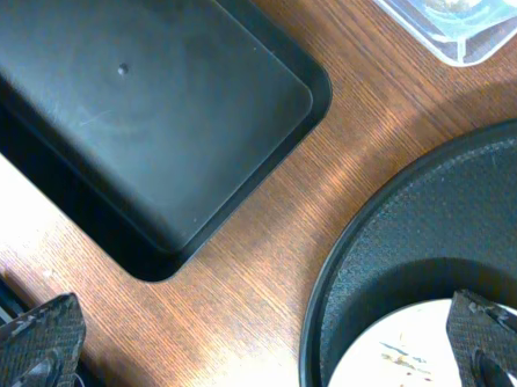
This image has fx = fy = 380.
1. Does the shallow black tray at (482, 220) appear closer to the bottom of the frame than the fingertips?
No.
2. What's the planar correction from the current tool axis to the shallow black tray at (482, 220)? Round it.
6 in right, then 3 in down.
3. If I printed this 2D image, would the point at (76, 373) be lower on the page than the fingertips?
Yes.
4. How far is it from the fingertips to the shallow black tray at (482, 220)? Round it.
9 in.
